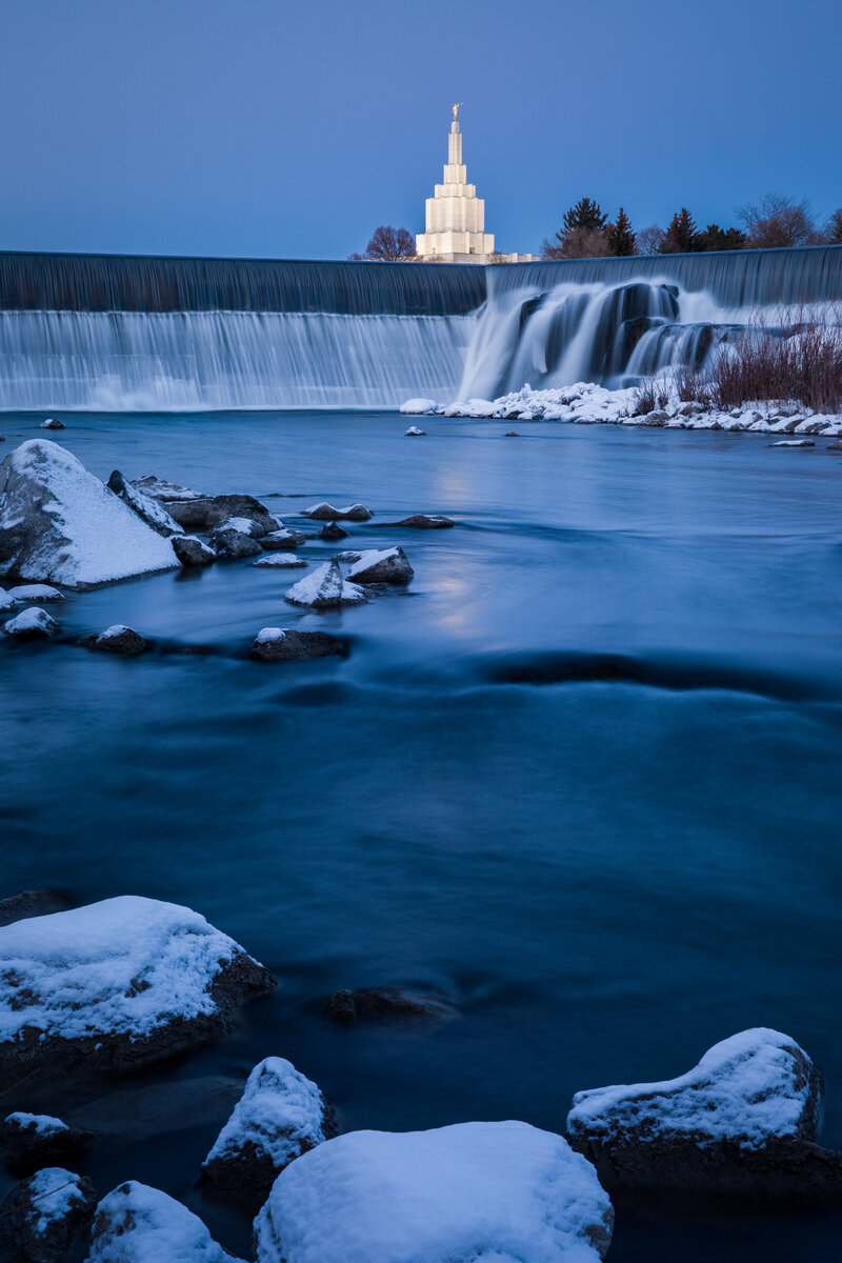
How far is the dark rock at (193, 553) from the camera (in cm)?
659.4
